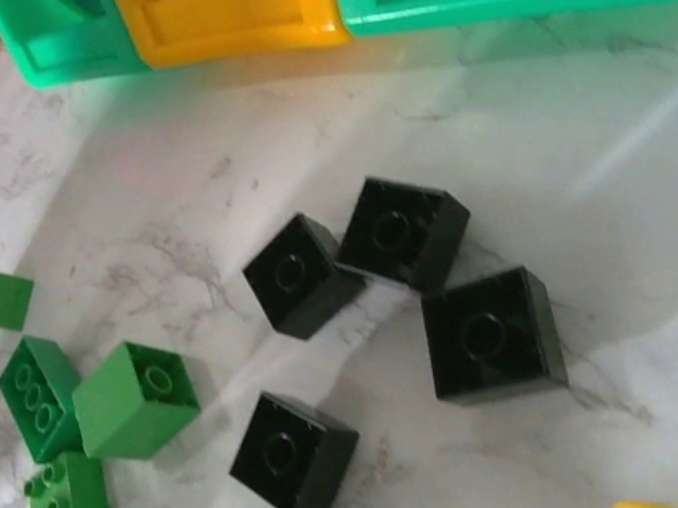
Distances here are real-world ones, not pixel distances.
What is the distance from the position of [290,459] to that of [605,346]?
100 millimetres

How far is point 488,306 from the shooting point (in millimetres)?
179

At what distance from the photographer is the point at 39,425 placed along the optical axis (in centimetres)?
28.3

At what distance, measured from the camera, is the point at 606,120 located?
200 mm

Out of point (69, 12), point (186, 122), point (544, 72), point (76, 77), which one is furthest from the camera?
point (69, 12)

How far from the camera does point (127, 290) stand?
310mm

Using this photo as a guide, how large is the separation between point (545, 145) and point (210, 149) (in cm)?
16.0

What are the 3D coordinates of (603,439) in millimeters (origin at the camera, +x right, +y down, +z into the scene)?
(71, 50, 173)

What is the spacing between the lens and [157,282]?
0.298 meters

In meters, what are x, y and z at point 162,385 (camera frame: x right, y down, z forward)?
(-0.075, 0.056, 0.259)

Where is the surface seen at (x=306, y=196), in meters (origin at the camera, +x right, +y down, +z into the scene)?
(-0.013, -0.023, 0.260)

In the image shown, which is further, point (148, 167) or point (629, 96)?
point (148, 167)

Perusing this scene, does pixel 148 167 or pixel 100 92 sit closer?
pixel 148 167

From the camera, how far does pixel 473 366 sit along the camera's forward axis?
0.176m

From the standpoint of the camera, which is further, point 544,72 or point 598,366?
point 544,72

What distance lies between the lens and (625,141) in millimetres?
195

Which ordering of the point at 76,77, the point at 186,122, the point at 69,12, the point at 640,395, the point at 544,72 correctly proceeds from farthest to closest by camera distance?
the point at 69,12 → the point at 76,77 → the point at 186,122 → the point at 544,72 → the point at 640,395

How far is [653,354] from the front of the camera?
17.3 cm

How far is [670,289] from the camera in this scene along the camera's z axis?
176 millimetres

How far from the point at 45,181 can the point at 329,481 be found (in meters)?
0.289

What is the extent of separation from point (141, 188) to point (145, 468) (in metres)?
0.145

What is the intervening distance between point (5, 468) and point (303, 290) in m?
0.229

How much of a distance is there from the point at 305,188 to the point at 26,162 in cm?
25.2
